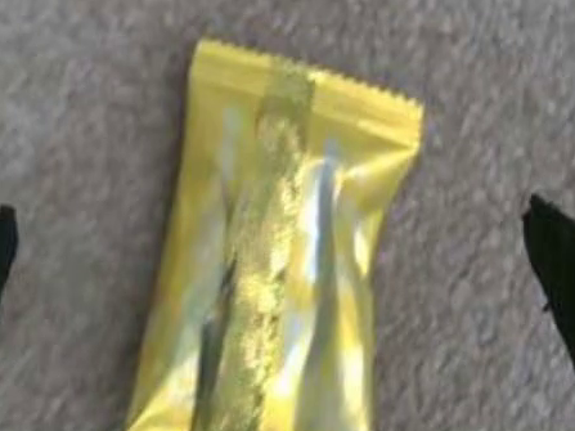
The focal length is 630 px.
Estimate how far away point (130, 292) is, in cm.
15.0
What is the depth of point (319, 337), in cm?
14.1
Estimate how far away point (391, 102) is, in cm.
14.6
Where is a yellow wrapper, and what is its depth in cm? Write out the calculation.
Location: (274, 295)
Endpoints: (159, 272), (372, 310)
Size in pixels = sqrt((372 - 159)^2 + (310 - 272)^2) = 216 px
True size: about 4.9 cm
Distance from the camera = focal length * true size / size in pixels = 630 * 4.9 / 216 = 14.3 cm
